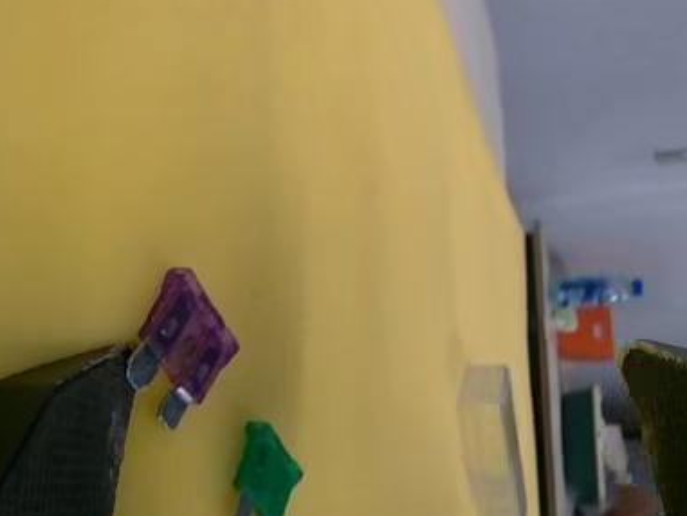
Tell me how far into the scene the surface at (109, 504) sits, measured from the camera.
1) 8.2cm
2) 4.8cm
3) 2.9cm
4) 1.7cm

1) 8.2cm

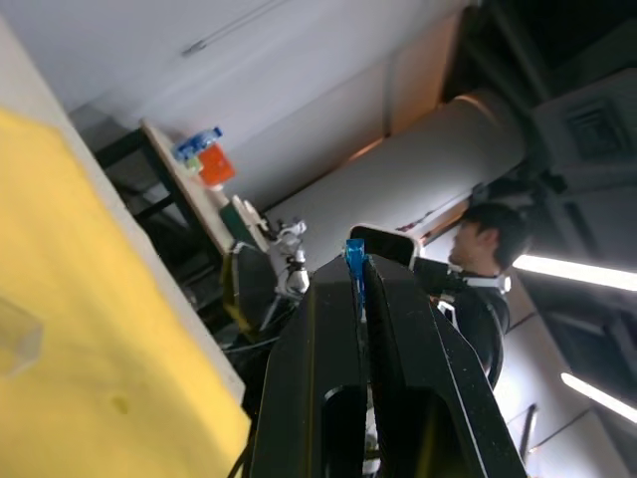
Tell me how far into the scene the surface at (386, 263) sits, measured from the camera.
1) 19.8cm
2) 8.9cm
3) 13.3cm
4) 29.6cm

2) 8.9cm

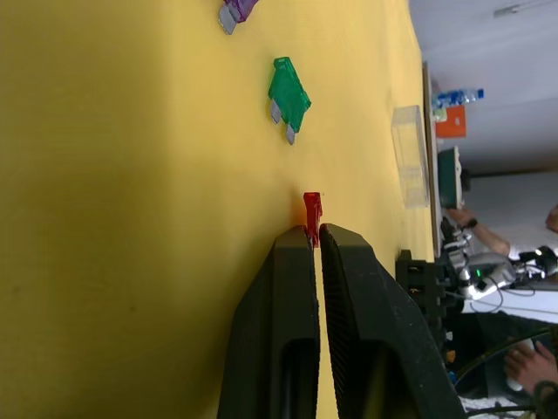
Tell me how far into the scene the red fuse at pixel (313, 209) sits, measured from the camera.
1) 10.8cm
2) 16.8cm

1) 10.8cm

